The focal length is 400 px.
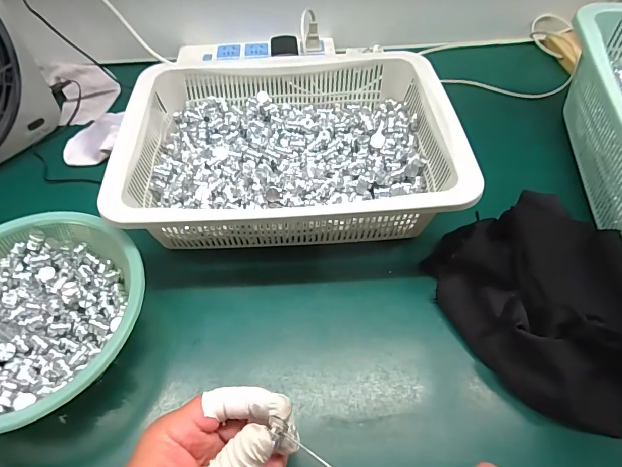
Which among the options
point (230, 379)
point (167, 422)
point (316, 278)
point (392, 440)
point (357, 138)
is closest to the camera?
point (167, 422)

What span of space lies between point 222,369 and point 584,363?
273mm

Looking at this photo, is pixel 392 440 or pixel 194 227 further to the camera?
pixel 194 227

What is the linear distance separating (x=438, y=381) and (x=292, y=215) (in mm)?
182

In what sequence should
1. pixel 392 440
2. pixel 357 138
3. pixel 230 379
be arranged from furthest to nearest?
pixel 357 138
pixel 230 379
pixel 392 440

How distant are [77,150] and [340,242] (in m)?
0.36

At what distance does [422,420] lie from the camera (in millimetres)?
314

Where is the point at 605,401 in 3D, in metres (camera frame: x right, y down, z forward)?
(0.213, 0.122, 0.311)

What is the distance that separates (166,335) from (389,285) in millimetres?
216

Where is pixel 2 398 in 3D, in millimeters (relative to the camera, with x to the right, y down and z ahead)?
(-221, 118, 271)

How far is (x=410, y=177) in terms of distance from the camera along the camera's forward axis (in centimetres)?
42.2

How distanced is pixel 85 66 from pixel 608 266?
0.70 meters

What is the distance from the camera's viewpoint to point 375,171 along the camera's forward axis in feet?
1.39

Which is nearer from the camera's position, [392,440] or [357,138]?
[392,440]

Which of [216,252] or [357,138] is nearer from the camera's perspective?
[216,252]

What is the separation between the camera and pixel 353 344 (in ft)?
1.16

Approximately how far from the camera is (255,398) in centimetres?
25.5

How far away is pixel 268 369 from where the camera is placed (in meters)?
0.34

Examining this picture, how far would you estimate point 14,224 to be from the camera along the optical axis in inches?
13.97

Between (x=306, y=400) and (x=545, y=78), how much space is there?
24.40 inches

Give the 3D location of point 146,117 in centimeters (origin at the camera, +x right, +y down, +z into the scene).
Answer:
(-17.5, -12.4, 41.6)

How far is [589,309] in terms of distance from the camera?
0.991ft

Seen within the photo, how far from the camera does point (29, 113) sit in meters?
0.48
